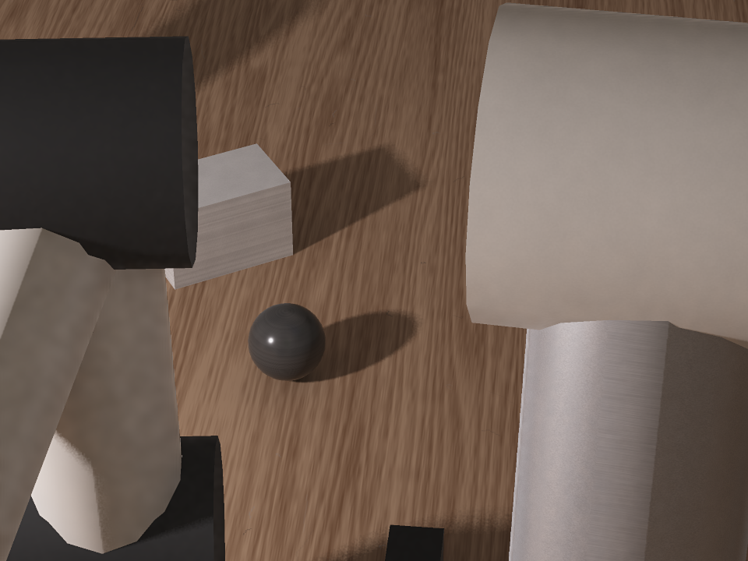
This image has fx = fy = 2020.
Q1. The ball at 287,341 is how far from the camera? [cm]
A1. The depth is 101.2 cm.

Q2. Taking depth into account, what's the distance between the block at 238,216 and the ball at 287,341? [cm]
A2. I'd say 11.1 cm.

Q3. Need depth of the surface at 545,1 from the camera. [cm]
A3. It's 136.8 cm away.

